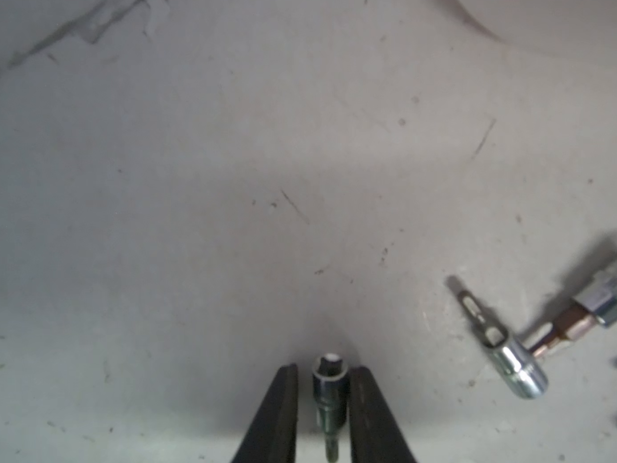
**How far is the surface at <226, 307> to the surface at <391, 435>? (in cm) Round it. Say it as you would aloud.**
Six centimetres

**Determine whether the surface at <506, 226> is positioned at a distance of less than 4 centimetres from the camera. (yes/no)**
No

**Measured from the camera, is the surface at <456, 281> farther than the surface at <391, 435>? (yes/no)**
Yes

